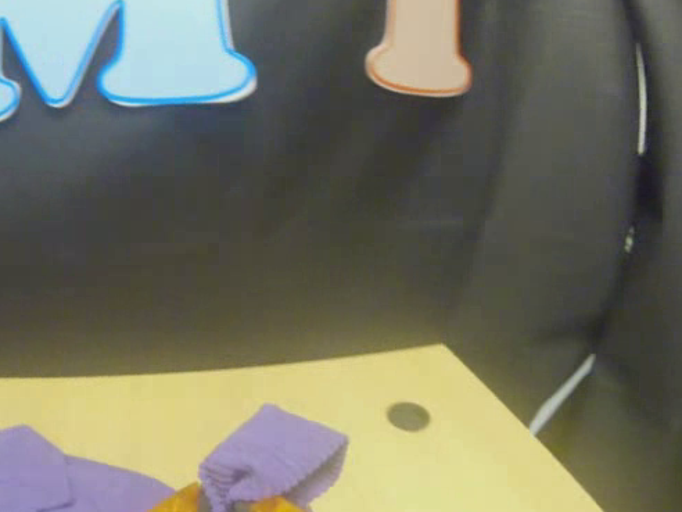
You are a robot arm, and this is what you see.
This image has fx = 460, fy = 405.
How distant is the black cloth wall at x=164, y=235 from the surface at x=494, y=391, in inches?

21.5 inches

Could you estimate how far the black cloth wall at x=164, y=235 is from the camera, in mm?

433 millimeters

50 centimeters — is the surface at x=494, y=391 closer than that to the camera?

Nope

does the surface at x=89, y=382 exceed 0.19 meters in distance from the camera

Yep

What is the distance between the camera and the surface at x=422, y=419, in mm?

472 millimeters

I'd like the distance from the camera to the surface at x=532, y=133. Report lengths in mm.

532 millimeters

